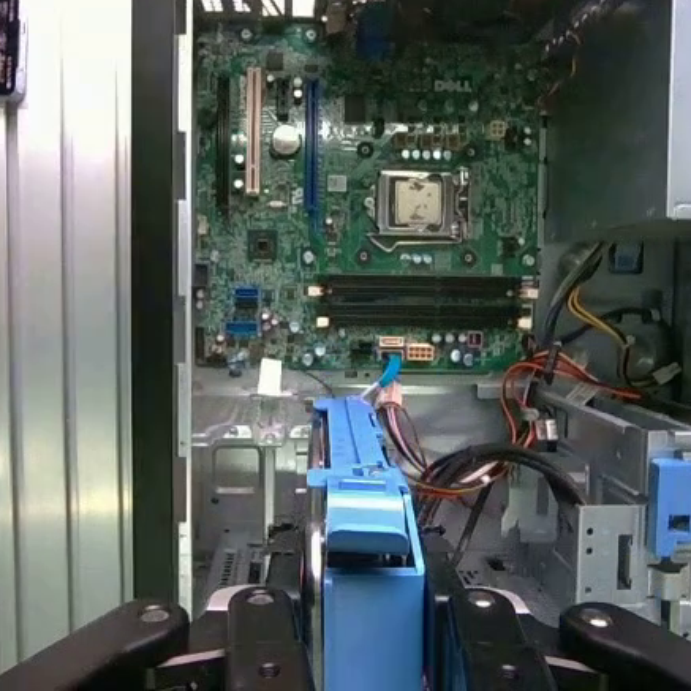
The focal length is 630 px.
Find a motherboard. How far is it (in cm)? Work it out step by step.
Pixel: (367, 185)
Edge pixels: (368, 365), (371, 57)
Span in pixels = √((371 − 368)² + (365 − 57)²) = 308 px
Actual span ≈ 21.7 cm
Depth = focal length × actual span ÷ span in pixels = 630 × 21.7 ÷ 308 = 44.4 cm
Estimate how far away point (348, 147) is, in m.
0.440
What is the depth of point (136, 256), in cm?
28.5
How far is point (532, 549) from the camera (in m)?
0.450
